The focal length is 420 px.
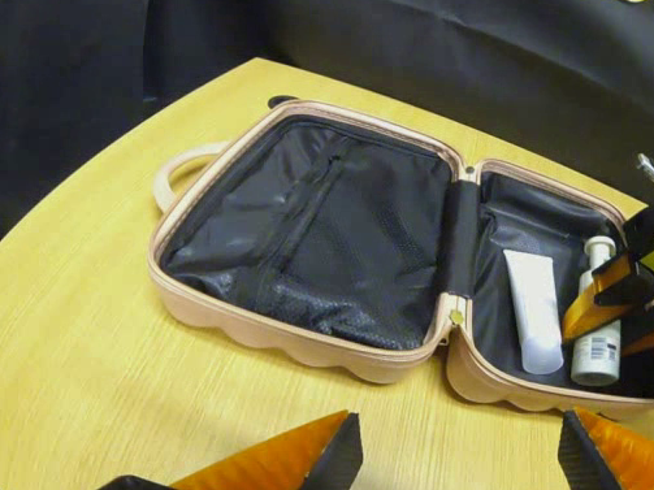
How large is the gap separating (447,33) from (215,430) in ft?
2.04

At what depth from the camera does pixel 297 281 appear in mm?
310

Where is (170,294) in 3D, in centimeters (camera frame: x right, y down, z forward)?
(-11.1, 3.7, 27.6)

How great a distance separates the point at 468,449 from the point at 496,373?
79 mm

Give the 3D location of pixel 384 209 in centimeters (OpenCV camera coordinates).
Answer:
(5.4, -3.8, 39.1)

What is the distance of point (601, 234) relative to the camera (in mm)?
438

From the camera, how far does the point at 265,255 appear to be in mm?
320

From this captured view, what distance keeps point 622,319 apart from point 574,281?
11.5cm

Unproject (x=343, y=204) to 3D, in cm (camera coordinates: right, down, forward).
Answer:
(1.5, -4.2, 38.4)

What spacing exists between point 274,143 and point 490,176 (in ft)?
0.81

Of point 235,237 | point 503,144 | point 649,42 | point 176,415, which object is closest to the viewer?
point 176,415

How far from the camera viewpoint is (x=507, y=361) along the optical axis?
32.9 cm

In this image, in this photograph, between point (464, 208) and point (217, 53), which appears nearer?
point (464, 208)

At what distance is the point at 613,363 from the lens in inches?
10.94

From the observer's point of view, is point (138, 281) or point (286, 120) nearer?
point (138, 281)

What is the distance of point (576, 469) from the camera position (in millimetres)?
97

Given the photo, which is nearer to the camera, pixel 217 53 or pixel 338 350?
pixel 338 350

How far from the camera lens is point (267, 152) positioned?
0.40 m

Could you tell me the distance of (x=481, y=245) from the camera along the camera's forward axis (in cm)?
42.8

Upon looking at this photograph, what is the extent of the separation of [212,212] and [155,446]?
204 mm

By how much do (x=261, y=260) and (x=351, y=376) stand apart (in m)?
0.12

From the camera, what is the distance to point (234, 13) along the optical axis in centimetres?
63.0

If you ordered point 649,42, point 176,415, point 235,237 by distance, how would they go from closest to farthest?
1. point 176,415
2. point 235,237
3. point 649,42
